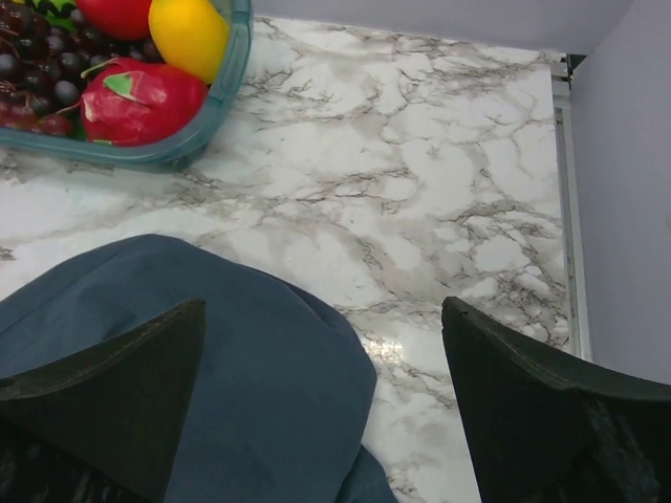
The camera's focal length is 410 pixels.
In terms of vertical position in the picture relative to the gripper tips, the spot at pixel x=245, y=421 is further down.
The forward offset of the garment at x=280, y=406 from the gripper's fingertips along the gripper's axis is 5.2 cm.
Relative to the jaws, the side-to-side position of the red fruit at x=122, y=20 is 19.2 cm left.
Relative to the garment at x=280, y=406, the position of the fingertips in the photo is higher.
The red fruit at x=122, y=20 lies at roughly 37.8 cm from the camera.
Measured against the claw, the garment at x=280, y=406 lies left.
